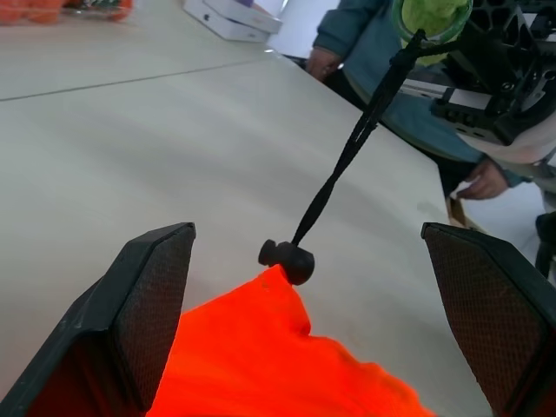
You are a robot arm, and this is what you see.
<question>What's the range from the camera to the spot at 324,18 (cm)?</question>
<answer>77.7 cm</answer>
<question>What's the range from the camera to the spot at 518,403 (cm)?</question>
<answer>6.2 cm</answer>
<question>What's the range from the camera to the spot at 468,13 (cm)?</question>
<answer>11.7 cm</answer>
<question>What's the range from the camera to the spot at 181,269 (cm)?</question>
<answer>9.0 cm</answer>
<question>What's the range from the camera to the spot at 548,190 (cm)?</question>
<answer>24.8 cm</answer>
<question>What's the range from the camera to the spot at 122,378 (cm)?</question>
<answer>6.1 cm</answer>
